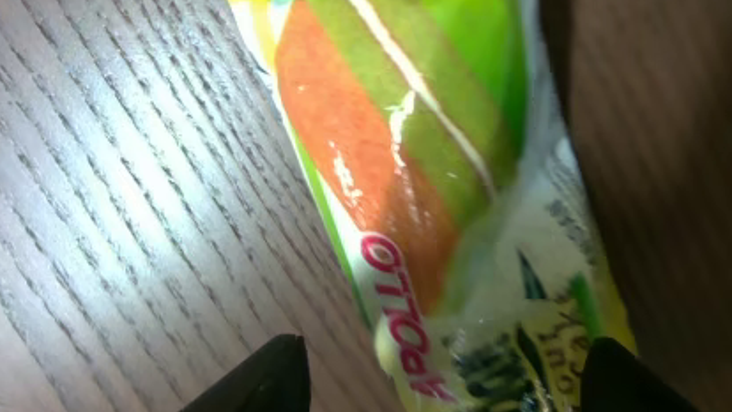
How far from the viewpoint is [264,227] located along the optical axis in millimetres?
121

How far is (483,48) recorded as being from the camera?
0.082 m

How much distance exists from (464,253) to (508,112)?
0.96 inches

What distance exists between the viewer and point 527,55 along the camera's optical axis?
0.278 ft

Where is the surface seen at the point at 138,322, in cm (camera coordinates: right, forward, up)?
(-4.8, 13.1, -2.5)

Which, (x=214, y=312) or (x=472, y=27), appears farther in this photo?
(x=214, y=312)

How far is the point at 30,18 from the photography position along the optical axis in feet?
0.373

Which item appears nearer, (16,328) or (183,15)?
(183,15)

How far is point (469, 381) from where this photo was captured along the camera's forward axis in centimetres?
10.1

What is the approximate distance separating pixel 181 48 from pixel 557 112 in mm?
72

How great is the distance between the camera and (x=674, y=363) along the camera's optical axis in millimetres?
118

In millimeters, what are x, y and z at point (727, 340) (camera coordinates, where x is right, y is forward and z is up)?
(77, 115, -29)

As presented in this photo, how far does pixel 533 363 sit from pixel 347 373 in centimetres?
4.5

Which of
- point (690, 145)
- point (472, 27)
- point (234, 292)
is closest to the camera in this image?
point (472, 27)

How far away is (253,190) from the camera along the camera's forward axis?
4.66 inches

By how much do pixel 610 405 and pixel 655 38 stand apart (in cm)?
6.5

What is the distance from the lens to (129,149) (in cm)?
11.9

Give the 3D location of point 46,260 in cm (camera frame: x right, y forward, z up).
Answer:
(-6.6, 12.9, -1.1)

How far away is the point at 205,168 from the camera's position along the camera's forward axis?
118 millimetres

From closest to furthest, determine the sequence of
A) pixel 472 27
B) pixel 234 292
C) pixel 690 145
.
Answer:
pixel 472 27 → pixel 690 145 → pixel 234 292

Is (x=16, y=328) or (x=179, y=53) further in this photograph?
(x=16, y=328)

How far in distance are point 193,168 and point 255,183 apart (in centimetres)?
1.2

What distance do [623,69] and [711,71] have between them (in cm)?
1.7
